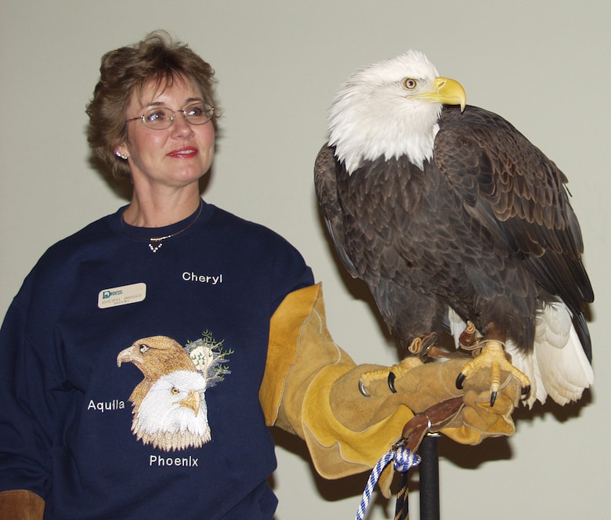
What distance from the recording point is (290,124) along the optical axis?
129 inches

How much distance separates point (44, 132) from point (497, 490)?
106 inches

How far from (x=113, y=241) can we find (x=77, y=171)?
1.33 m

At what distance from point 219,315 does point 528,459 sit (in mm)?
1662

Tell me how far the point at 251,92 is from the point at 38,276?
149 centimetres

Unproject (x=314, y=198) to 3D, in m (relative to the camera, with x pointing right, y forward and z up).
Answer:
(0.04, 3.26, 0.28)

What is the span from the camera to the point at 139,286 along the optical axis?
218cm

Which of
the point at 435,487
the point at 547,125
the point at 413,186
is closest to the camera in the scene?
the point at 435,487

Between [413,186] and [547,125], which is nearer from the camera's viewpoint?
[413,186]

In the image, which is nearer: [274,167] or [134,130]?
[134,130]

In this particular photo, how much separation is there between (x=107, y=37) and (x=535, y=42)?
2.00 m

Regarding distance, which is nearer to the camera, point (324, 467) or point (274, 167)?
point (324, 467)

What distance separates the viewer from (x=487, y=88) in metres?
3.06

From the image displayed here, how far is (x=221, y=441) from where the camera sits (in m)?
2.08

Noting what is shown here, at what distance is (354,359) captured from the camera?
3.19m

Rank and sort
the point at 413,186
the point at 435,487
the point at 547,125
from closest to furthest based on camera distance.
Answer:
the point at 435,487, the point at 413,186, the point at 547,125

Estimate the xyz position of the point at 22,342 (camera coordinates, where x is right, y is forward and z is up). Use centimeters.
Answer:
(-88, 220, -26)

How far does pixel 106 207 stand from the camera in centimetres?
346

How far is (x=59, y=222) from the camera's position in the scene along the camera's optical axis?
346 cm

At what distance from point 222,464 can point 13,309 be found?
82cm

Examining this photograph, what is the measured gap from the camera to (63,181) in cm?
346

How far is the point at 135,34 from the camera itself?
3443 mm

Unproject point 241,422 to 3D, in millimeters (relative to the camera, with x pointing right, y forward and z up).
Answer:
(-190, 2105, -483)
